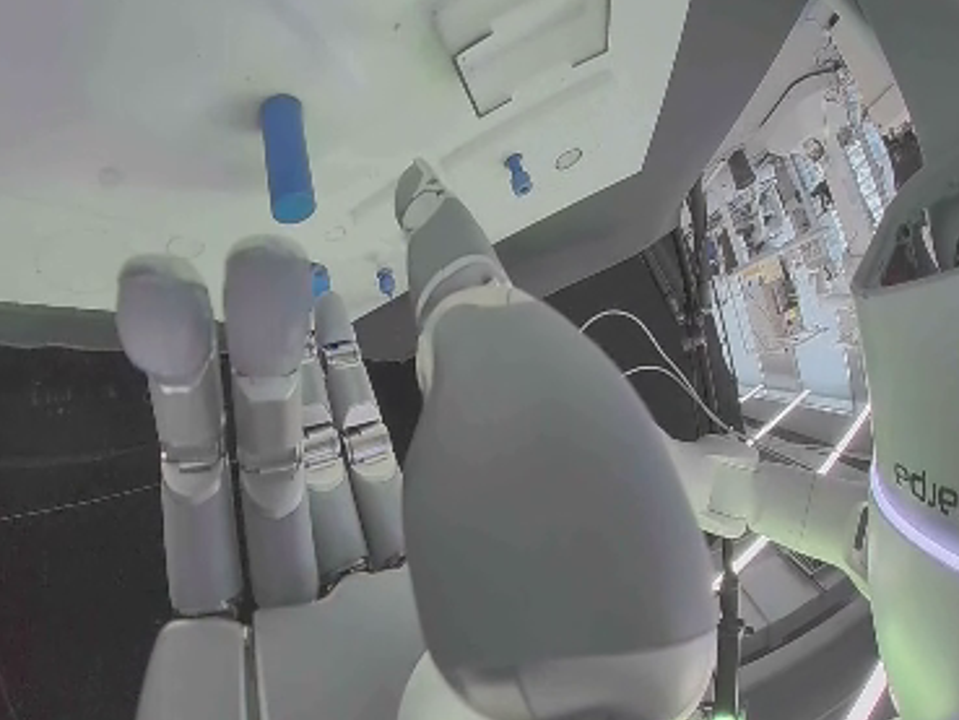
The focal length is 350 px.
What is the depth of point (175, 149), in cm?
11.6
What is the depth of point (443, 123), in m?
0.17
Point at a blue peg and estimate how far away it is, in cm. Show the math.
Pixel: (289, 159)
Edge pixels: (279, 94), (295, 223)
Apparent size = √((295 − 279)² + (223 − 94)²) = 130 px
True size ≈ 4.4 cm
Distance = focal length × true size ÷ apparent size = 350 × 4.4 ÷ 130 = 11.8 cm
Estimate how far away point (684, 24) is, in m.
0.13
